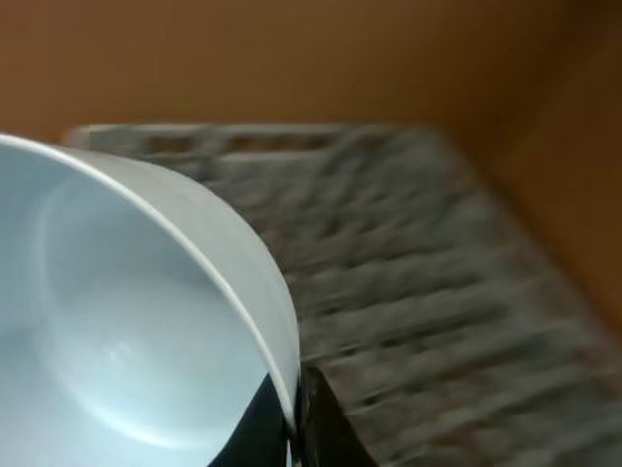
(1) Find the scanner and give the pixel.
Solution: Not in view.
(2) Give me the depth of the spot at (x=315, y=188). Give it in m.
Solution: ~0.562 meters.
